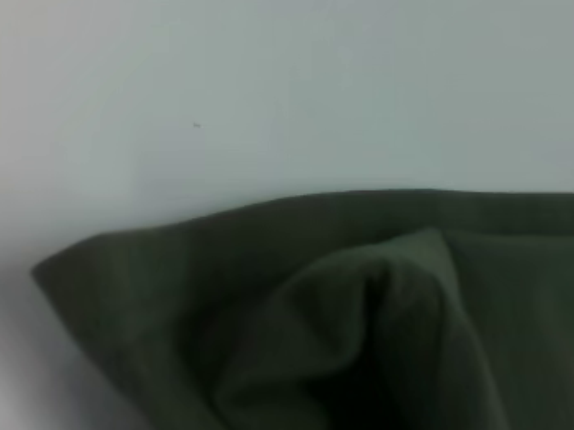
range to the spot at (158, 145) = 9 in
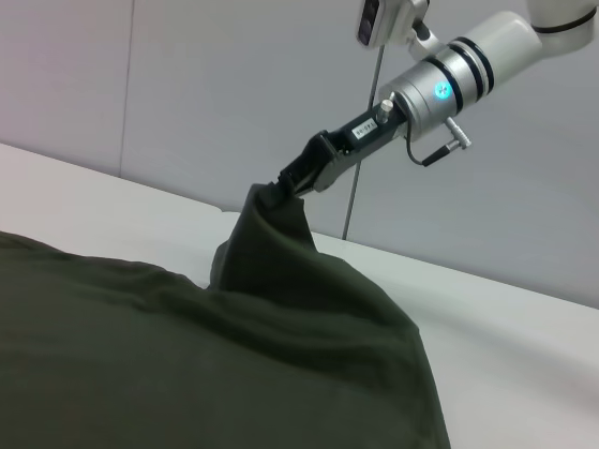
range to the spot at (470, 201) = 32 in
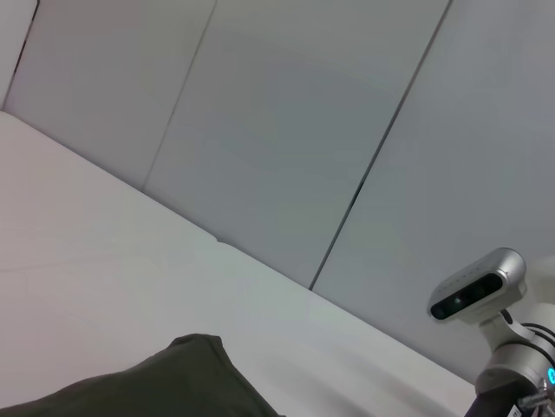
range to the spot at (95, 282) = 22 in
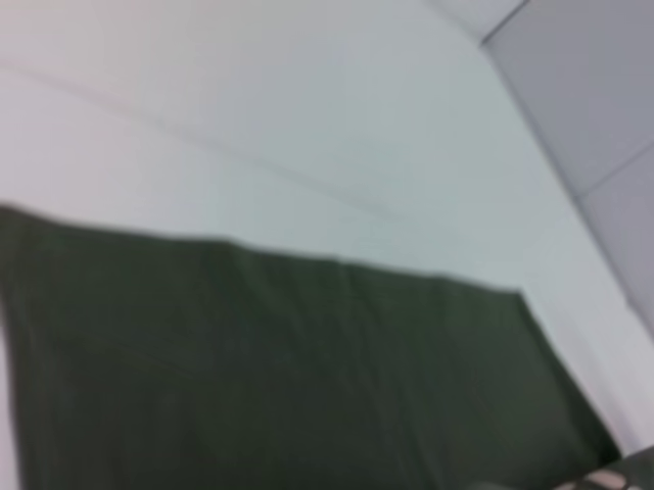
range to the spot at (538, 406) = 21 in
